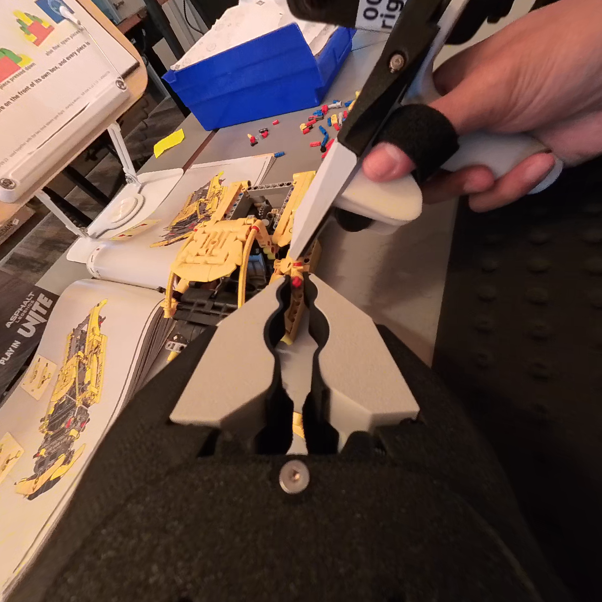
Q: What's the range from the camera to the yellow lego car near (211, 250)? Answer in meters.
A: Estimated at 0.199 m.
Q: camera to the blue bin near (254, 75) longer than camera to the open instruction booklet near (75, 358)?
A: yes
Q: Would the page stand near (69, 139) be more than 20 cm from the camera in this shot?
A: yes
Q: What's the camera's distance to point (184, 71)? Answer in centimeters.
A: Close to 42.1 cm.
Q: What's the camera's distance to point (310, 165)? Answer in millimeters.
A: Depth: 331 mm.
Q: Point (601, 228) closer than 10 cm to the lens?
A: no
